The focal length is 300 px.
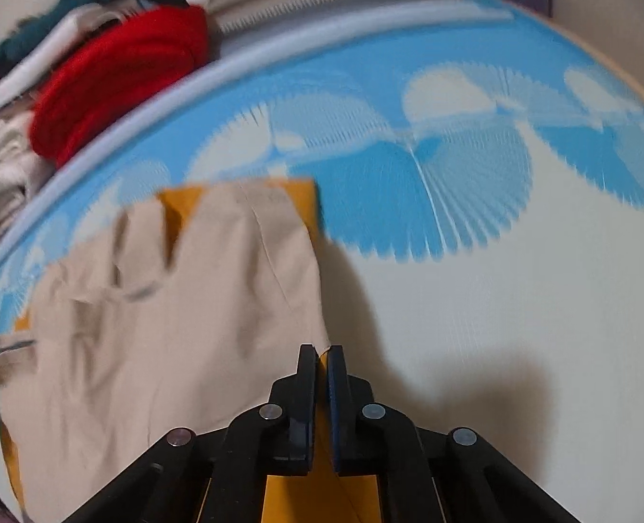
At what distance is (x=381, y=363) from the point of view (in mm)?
196

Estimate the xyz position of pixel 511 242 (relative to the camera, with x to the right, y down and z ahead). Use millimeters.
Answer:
(158, -18, 213)

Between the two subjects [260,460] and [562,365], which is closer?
[260,460]

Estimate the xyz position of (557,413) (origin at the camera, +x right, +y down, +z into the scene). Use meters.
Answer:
(0.170, 0.106, 0.141)

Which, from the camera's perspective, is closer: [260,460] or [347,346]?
[260,460]

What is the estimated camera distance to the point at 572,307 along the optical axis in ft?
0.57

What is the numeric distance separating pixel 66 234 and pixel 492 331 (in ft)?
2.27

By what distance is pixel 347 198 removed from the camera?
0.27 meters

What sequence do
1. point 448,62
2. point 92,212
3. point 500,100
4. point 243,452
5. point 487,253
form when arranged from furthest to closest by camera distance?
1. point 92,212
2. point 448,62
3. point 500,100
4. point 487,253
5. point 243,452

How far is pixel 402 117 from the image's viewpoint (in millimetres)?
316

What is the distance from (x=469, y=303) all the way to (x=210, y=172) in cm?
32.4

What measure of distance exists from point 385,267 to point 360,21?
1.962ft

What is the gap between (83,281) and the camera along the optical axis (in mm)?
255

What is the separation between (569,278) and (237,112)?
0.48 meters

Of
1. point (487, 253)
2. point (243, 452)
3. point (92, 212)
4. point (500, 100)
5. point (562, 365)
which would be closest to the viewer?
point (243, 452)

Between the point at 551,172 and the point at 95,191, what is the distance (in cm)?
74.2

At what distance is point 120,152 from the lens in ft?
1.68

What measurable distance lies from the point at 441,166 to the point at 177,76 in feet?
2.14

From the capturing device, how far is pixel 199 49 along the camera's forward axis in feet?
1.77

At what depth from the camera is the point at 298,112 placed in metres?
0.37

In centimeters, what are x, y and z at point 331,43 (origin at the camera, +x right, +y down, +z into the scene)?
(2.0, -42.9, 47.0)

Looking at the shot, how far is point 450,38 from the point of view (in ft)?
1.36

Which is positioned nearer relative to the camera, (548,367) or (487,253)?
(548,367)
